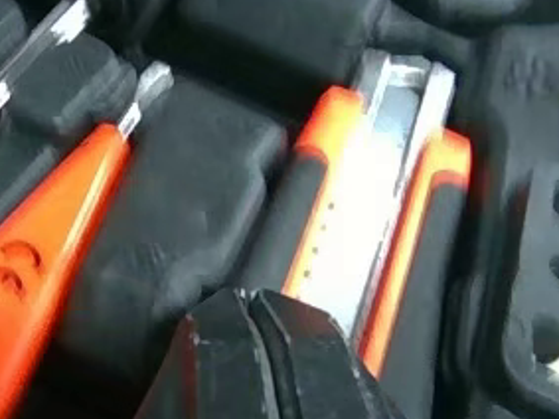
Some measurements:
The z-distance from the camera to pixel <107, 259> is 9.9 cm.
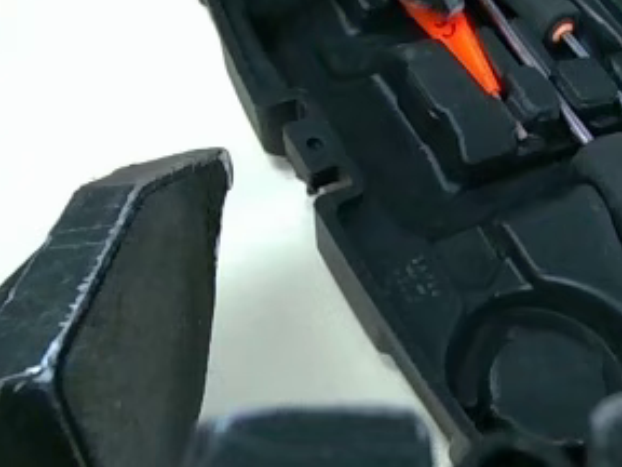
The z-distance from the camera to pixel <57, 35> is 29.1 cm.
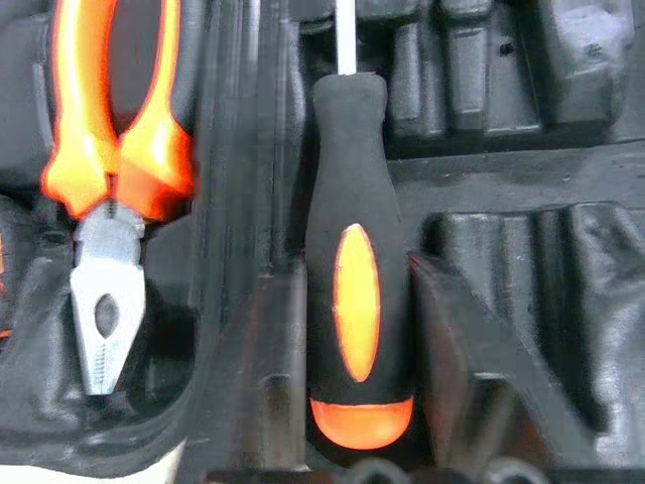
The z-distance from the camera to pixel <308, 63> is 10.6 cm.
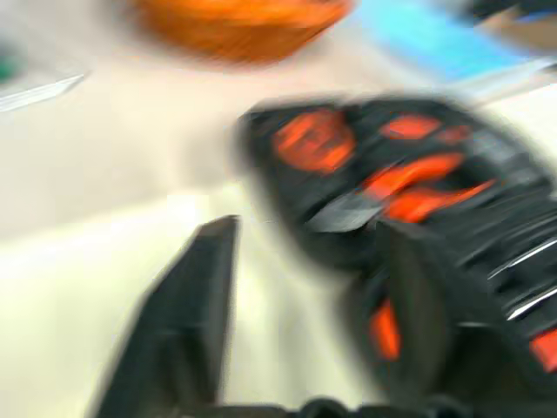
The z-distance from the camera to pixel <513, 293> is 17.1 cm.
